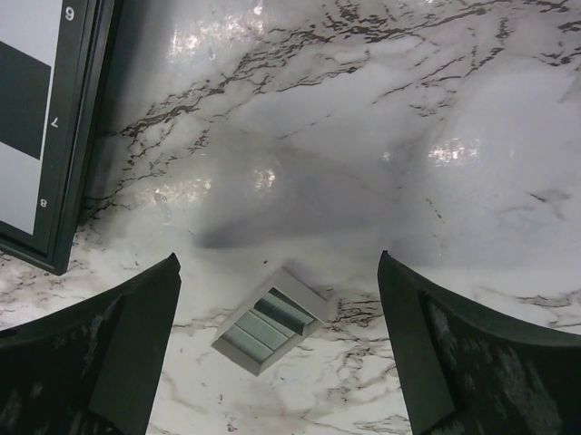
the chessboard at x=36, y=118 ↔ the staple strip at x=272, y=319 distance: 0.126 m
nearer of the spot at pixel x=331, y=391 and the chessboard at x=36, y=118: the chessboard at x=36, y=118
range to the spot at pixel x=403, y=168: 0.134 m
